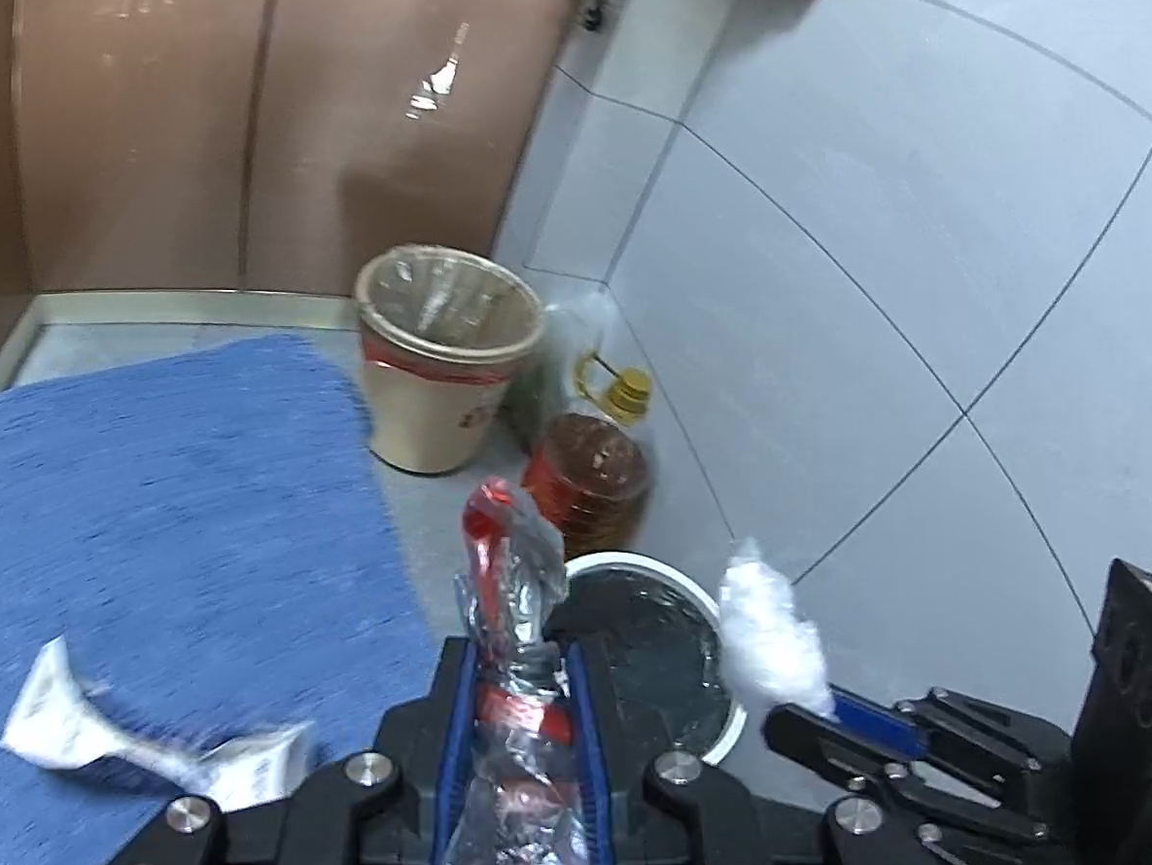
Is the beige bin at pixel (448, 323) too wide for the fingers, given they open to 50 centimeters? No
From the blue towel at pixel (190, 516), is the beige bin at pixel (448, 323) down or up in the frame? Up
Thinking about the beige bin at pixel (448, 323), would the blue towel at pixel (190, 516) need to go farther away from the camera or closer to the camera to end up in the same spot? Farther
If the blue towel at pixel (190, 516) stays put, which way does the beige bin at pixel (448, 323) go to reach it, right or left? Left
